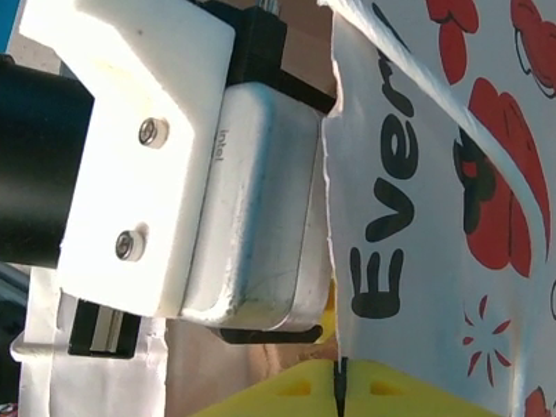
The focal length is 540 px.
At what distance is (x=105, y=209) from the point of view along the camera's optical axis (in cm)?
10.4

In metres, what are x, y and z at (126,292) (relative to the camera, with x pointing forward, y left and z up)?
(0.098, 0.026, -0.014)

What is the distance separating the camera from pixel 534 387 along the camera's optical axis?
14.2 centimetres

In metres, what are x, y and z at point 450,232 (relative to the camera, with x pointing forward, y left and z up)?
(0.114, -0.037, -0.005)

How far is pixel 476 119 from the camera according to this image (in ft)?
0.40

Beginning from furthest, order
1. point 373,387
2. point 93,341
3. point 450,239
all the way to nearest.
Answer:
point 93,341 > point 450,239 > point 373,387

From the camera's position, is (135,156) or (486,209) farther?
(486,209)

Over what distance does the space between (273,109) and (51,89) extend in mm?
89

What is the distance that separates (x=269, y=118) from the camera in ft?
0.30

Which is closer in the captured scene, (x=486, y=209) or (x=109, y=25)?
(x=109, y=25)

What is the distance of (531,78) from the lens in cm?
15.7

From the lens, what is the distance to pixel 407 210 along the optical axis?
103 mm

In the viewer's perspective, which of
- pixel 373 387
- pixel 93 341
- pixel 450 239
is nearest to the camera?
pixel 373 387

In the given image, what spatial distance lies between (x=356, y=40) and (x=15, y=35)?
710mm

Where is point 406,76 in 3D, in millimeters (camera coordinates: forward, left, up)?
(106, -26, 27)

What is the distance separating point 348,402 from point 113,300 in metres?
0.05

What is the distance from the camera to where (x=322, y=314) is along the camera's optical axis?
108 millimetres

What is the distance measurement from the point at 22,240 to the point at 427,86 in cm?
11.3

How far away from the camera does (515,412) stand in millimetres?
132

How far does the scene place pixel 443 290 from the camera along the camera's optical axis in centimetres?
11.0

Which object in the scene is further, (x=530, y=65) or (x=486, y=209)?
(x=530, y=65)

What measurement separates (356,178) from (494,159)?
0.174 ft

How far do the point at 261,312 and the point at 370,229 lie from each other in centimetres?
2.4
